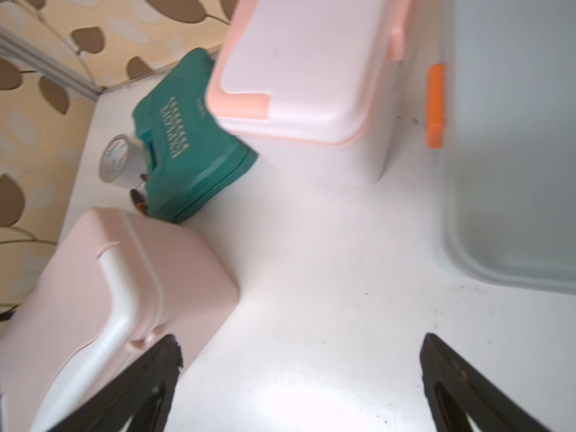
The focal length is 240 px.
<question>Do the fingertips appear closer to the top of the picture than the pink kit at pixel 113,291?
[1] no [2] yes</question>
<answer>1</answer>
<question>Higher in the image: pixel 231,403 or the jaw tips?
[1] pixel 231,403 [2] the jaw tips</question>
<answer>2</answer>
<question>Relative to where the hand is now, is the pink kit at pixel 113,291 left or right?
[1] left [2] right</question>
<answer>1</answer>
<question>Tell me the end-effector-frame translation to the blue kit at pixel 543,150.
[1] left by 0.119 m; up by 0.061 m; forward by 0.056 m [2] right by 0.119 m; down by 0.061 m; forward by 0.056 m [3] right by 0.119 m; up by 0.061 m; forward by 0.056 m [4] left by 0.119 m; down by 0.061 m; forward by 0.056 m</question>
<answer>3</answer>
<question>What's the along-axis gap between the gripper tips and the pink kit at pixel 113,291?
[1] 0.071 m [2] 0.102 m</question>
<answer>2</answer>
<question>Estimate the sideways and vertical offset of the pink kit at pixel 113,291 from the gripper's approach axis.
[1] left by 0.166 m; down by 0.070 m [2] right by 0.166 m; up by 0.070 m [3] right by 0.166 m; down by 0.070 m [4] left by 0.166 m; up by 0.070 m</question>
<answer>1</answer>
